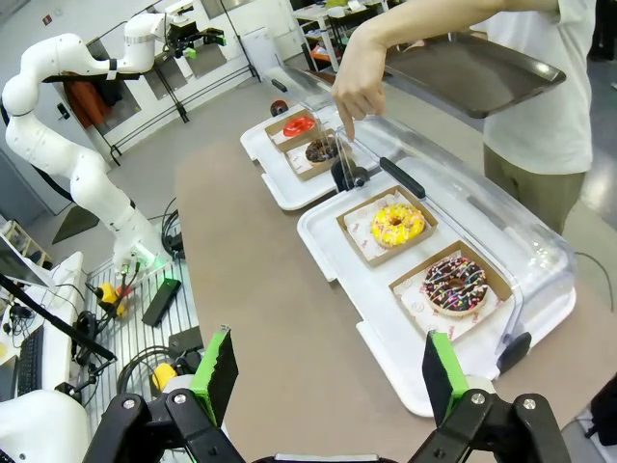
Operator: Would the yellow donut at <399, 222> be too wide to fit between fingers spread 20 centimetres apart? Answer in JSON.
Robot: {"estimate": false}
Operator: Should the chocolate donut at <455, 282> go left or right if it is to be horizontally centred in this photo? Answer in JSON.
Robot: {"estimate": "left"}
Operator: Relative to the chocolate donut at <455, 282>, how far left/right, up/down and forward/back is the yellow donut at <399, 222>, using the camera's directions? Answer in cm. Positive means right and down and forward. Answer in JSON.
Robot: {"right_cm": -5.4, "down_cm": -9.3, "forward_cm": 12.5}
